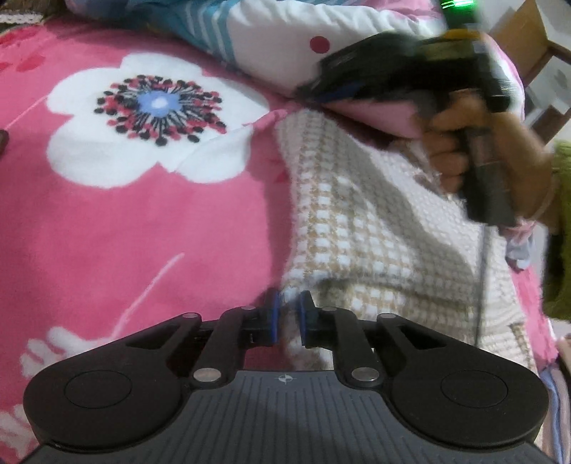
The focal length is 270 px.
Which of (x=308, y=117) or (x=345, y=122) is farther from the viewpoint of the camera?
(x=345, y=122)

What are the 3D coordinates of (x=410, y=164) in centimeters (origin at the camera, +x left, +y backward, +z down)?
(-19.2, -37.2, -11.7)

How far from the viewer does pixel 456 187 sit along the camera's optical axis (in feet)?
0.49

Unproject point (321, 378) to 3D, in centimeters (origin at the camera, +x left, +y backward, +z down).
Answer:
(-0.9, -6.2, 3.6)

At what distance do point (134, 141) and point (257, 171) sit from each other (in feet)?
0.36

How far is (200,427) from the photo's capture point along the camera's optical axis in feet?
0.14

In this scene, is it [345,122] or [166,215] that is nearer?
[166,215]

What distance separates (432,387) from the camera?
5.2cm

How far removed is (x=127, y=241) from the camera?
0.14 meters

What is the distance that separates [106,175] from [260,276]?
131 millimetres

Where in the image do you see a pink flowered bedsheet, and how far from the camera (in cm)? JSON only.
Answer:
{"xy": [118, 228], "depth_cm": 13.9}

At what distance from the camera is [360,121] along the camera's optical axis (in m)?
0.35

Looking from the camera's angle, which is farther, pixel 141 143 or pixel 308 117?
pixel 308 117

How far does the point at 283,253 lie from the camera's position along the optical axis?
19.2 centimetres

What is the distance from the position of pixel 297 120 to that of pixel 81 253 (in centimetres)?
21.1

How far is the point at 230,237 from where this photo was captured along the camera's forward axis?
0.583ft

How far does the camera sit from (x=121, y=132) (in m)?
0.17

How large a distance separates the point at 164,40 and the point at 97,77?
15.9 cm
